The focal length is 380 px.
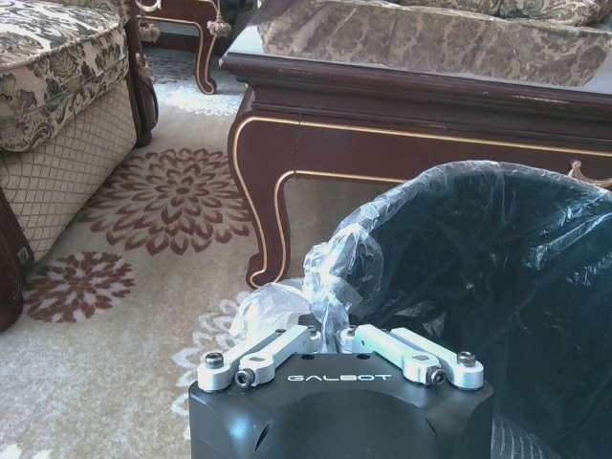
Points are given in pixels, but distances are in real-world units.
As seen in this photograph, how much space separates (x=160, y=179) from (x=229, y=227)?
13.19 inches

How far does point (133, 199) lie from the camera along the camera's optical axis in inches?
43.32

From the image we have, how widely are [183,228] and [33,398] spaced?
506mm

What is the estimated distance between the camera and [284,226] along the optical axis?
30.31 inches

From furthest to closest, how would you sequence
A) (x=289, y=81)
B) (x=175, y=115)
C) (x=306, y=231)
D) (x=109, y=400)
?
(x=175, y=115) → (x=306, y=231) → (x=109, y=400) → (x=289, y=81)

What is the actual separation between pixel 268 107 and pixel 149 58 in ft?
6.559

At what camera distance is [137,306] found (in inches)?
31.41

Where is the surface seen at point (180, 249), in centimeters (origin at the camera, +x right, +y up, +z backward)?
(-32.3, -3.6, -95.6)

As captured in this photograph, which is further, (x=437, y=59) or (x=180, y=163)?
(x=180, y=163)

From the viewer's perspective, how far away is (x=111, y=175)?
118.1cm

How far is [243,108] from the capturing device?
627 mm

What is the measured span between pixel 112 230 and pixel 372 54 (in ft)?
2.529

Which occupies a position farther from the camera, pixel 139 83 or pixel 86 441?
pixel 139 83

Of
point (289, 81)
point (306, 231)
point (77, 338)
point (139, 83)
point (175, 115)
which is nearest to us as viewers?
point (289, 81)

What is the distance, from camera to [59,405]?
2.039 feet

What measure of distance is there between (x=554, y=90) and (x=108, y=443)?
87.8 cm

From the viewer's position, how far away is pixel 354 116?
617 mm

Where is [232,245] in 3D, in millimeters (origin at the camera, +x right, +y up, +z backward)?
(-195, -27, -987)

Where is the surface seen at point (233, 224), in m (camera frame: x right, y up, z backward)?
(-0.206, 0.030, -1.057)

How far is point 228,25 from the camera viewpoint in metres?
1.627

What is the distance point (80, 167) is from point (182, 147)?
1.581 feet

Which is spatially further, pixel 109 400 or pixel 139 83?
pixel 139 83

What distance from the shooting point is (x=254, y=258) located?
0.868 meters
